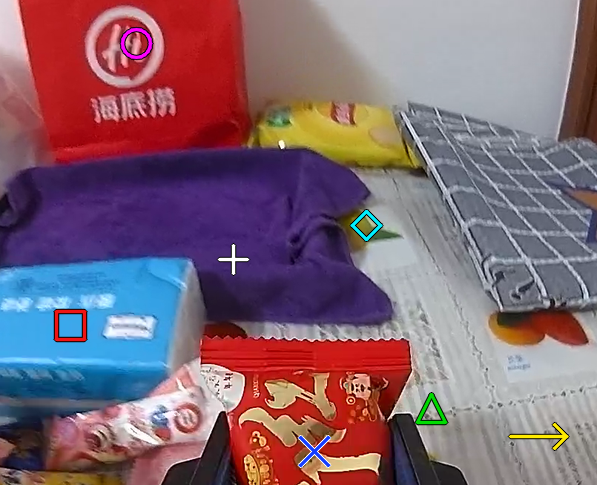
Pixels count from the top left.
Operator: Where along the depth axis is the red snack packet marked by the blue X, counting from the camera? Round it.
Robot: Looks like 9 cm.
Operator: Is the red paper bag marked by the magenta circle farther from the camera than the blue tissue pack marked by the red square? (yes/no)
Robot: Yes
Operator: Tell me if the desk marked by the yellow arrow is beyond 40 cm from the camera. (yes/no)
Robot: No
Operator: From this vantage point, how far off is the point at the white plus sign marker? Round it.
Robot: That's 35 cm.
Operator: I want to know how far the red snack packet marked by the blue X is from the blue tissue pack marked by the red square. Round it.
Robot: 18 cm or so.
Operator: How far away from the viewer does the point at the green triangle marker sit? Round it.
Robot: It's about 24 cm away.
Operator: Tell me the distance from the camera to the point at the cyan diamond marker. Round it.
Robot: Estimated at 39 cm.
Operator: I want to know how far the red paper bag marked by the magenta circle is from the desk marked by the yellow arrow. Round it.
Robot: About 48 cm.
